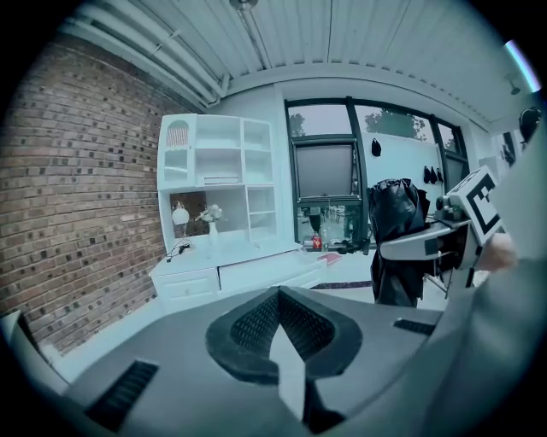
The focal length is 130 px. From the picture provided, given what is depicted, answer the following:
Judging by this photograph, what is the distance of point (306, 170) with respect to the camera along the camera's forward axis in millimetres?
1644

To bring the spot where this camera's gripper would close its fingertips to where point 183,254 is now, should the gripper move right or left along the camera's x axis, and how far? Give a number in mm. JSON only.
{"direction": "left", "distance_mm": 704}

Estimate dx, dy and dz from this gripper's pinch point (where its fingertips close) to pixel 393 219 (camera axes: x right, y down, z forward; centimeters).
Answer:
(14.0, -5.5, 2.0)

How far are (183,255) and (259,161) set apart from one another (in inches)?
44.75

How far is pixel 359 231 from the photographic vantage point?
1551 mm

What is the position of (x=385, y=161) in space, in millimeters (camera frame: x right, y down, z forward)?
(1471, -796, 1338)

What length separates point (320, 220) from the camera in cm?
168.7

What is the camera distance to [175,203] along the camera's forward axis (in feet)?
3.733

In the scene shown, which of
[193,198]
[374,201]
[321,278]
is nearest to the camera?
[374,201]

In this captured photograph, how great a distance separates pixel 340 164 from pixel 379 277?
1796mm

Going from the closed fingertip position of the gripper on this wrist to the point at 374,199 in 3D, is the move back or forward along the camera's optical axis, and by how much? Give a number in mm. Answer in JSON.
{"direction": "forward", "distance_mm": 51}

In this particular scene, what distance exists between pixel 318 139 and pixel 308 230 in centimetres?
121.2

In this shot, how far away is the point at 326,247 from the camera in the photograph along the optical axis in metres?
1.581

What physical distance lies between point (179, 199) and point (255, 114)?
131.2cm

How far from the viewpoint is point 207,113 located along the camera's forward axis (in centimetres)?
138.1

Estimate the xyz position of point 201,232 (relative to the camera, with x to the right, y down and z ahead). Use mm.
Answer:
(-956, 153, 1503)

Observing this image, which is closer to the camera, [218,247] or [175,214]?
[175,214]

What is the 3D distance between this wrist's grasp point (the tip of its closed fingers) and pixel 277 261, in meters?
0.766

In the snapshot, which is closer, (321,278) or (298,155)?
(321,278)

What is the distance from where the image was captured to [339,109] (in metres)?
1.379

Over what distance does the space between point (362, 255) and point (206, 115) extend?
7.250 feet

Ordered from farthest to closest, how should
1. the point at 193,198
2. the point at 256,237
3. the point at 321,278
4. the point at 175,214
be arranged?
the point at 193,198 > the point at 256,237 > the point at 175,214 > the point at 321,278

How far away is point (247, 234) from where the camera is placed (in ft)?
3.855

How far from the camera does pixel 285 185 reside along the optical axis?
1337 mm

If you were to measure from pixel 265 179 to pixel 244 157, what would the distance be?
1.152 ft

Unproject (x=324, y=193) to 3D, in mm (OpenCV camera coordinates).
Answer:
(651, -373, 1674)

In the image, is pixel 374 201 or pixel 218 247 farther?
pixel 218 247
